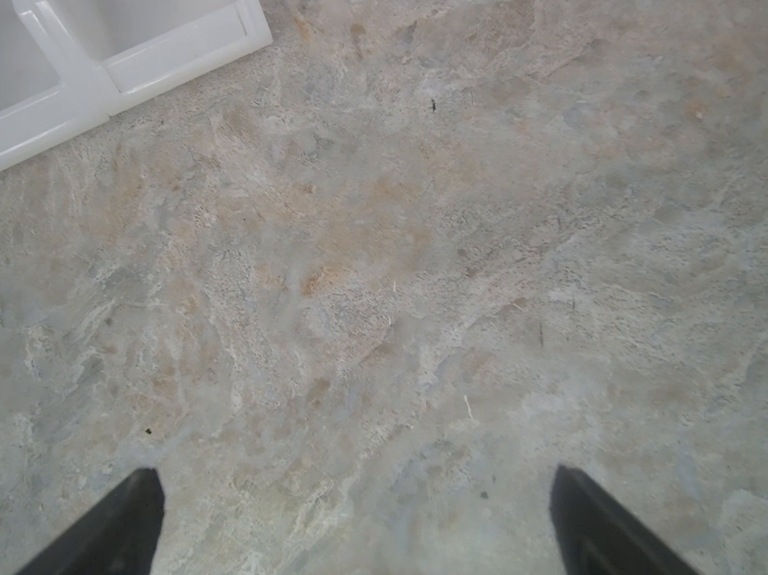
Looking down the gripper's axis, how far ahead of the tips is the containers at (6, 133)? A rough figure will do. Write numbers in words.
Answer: two hundred twenty-eight millimetres
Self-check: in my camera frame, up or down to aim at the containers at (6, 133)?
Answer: up
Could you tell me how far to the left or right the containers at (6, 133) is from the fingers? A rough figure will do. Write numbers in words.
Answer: two hundred fifty-one millimetres to the left
